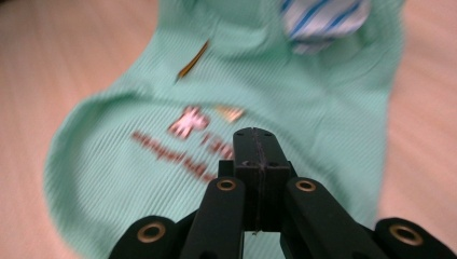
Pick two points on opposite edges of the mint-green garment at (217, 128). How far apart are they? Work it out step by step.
True size ≈ 20.9 cm
Edges: (59, 128), (385, 128)
Size in pixels = 385 − 59 = 326 px
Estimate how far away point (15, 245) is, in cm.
12.5
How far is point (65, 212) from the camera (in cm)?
13.1
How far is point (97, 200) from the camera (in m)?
0.133
